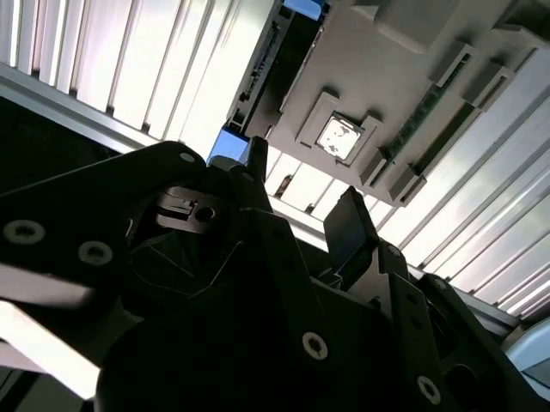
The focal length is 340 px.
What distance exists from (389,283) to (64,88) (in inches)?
14.89

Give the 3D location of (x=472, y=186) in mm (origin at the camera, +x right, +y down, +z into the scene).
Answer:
(210, -19, 358)

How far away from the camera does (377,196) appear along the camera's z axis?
36.6 cm

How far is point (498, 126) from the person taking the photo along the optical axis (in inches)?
12.72

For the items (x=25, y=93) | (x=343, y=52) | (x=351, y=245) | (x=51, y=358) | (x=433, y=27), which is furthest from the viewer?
(x=25, y=93)

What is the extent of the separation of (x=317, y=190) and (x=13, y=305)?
334 mm

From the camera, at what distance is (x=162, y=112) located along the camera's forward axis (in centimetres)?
35.0

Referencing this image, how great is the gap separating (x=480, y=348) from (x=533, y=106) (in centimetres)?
31.0

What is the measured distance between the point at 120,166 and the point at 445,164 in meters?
0.338

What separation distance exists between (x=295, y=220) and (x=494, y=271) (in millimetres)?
253

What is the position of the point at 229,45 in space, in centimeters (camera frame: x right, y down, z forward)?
(-4.0, -14.5, 31.0)

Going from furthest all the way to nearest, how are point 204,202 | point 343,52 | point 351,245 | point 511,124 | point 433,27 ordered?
point 511,124
point 343,52
point 433,27
point 351,245
point 204,202

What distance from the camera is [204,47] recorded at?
31.3 cm

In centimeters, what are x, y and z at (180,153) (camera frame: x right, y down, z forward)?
(-3.0, -1.6, 10.8)

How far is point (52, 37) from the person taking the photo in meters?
0.321

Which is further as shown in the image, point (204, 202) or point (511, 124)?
point (511, 124)

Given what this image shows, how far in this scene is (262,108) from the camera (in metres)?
0.180

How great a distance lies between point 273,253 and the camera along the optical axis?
83 mm

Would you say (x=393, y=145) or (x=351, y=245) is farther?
(x=393, y=145)

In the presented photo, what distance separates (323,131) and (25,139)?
1418mm

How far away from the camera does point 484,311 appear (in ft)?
1.436

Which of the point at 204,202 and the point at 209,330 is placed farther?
the point at 204,202

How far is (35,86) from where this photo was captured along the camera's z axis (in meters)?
0.346
